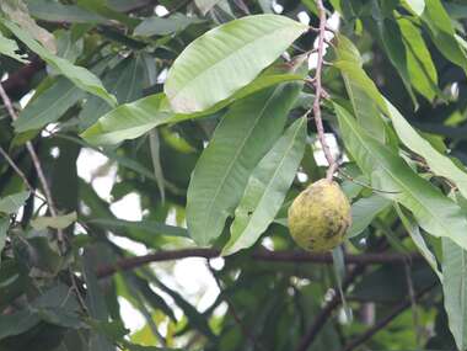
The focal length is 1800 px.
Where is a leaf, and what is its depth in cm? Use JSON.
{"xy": [160, 113], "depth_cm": 156.9}
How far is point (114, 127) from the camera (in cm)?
156.2
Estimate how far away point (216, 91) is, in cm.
154.6
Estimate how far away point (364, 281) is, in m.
2.644
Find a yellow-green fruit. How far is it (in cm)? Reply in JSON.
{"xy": [320, 217], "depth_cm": 150.3}
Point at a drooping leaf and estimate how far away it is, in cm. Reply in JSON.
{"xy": [102, 350], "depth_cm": 198.8}
